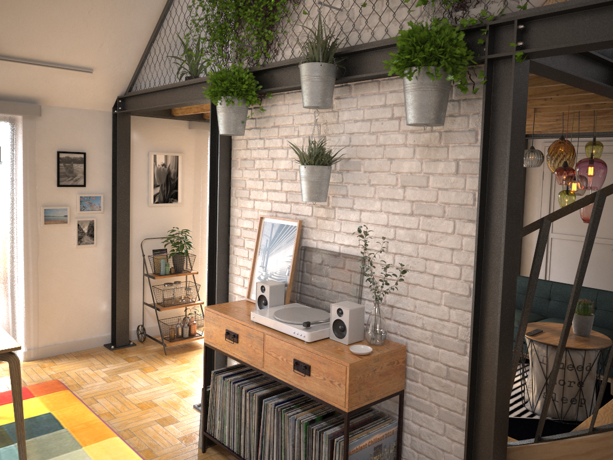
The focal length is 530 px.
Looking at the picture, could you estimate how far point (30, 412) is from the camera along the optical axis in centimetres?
389

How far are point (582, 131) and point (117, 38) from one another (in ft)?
16.6

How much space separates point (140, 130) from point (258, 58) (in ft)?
7.96

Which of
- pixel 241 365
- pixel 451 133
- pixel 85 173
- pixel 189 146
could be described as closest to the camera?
pixel 451 133

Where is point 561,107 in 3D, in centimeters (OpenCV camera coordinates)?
(205, -80, 425)

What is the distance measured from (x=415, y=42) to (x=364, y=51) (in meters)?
0.56

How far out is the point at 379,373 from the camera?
259cm

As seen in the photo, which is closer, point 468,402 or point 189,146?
point 468,402

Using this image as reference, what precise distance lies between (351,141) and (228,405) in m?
1.75

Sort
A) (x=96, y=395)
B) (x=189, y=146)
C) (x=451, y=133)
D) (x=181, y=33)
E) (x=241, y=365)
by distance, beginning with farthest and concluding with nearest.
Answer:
(x=189, y=146) → (x=181, y=33) → (x=96, y=395) → (x=241, y=365) → (x=451, y=133)

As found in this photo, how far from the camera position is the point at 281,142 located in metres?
3.48

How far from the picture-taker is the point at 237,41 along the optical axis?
366 centimetres

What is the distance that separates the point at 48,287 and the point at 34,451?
197cm

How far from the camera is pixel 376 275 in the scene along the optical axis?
2907 mm

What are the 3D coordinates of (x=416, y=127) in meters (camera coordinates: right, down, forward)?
(0.56, -0.40, 2.68)

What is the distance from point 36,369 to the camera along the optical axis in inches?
187

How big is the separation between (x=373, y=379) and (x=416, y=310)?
0.41m

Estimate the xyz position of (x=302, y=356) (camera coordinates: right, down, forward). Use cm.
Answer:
(-2, 75, 268)

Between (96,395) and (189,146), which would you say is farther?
(189,146)

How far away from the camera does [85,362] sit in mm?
4936

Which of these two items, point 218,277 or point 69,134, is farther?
point 69,134

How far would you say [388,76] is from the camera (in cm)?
280

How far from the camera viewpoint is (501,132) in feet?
7.56
